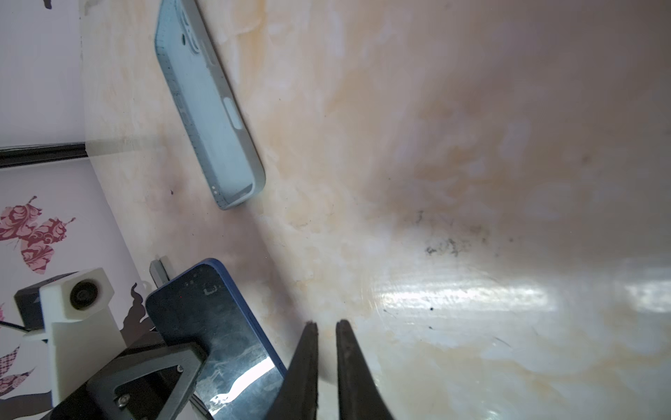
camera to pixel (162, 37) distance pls I'd estimate 8.1 inches.
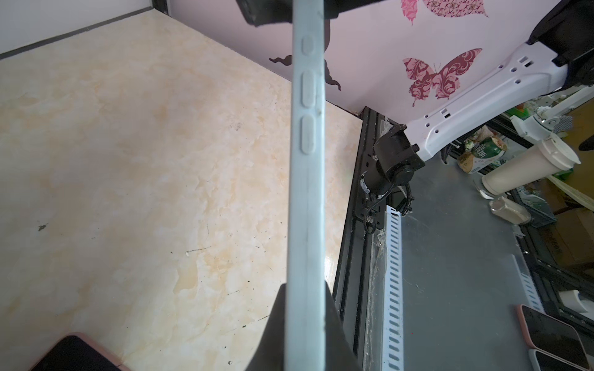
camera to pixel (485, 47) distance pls I'd estimate 20.1 inches.
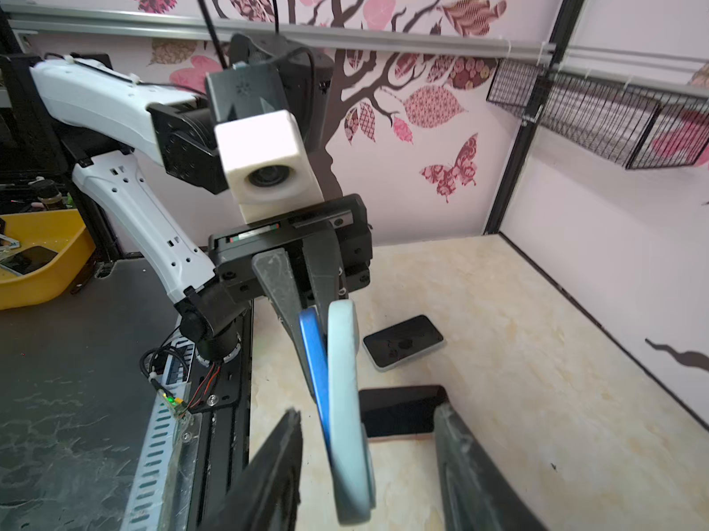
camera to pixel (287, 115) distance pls I'd estimate 4.7 inches.
